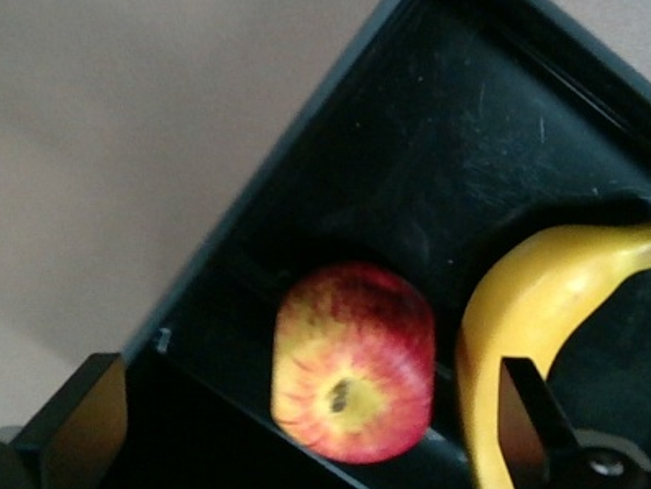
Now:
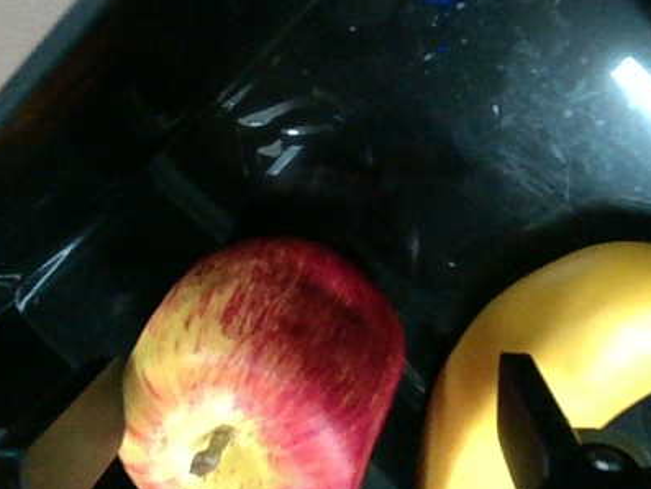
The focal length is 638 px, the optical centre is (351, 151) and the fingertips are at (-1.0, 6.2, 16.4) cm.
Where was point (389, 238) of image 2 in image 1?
[405, 250]
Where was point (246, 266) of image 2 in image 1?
[327, 283]
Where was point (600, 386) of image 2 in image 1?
[555, 318]
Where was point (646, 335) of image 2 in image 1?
[575, 282]
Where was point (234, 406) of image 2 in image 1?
[353, 361]
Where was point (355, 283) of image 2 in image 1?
[393, 278]
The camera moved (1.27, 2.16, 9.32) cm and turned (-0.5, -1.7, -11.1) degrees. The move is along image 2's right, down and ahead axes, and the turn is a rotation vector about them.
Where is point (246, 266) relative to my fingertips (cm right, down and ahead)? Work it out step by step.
In image 1: (327, 283)
Lens distortion: small
Without the rotation = (327, 283) rotated by (0.5, 1.7, 11.1) degrees = (322, 272)
Disparity in x = 322 − 246 = 76 px
Pixels from centre = 322 − 351 = -29 px
Depth = (focal length × move right − pixels from centre × move ahead) ÷ disparity = (638 × 1.27 − (-29) × 9.32) ÷ 76 = (810.26 − (-270.28)) ÷ 76 = 1080.54 ÷ 76 = 14.2 cm
Right of the camera = (x − centre x) × depth ÷ focal length = (246 − 351) × 14.2 ÷ 638 = -2.3 cm
Down from the camera = (y − centre y) × depth ÷ focal length = (266 − 151) × 14.2 ÷ 638 = 2.6 cm
Offset = (right, down, depth) − fingertips = (-2.3, 2.6, 14.2) − (-1.0, 6.2, 16.4) = (-1.3, -3.6, -2.2) cm
Between the fingers? no
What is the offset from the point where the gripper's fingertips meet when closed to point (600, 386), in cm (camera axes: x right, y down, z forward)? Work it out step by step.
In image 1: (555, 318)
Lens distortion: small
Without the rotation = (555, 318) rotated by (0.5, 1.7, 11.1) degrees = (540, 352)
Disparity in x = 540 − 600 = -60 px
Pixels from centre = 540 − 351 = 189 px
Depth = (focal length × move right − pixels from centre × move ahead) ÷ disparity = (638 × 1.27 − 189 × 9.32) ÷ (-60) = (810.26 − 1761.48) ÷ (-60) = -951.22 ÷ (-60) = 15.9 cm
Right of the camera = (x − centre x) × depth ÷ focal length = (600 − 351) × 15.9 ÷ 638 = 6.2 cm
Down from the camera = (y − centre y) × depth ÷ focal length = (386 − 151) × 15.9 ÷ 638 = 5.9 cm
Offset = (right, down, depth) − fingertips = (6.2, 5.9, 15.9) − (-1.0, 6.2, 16.4) = (7.2, -0.3, -0.5) cm
Between the fingers? no
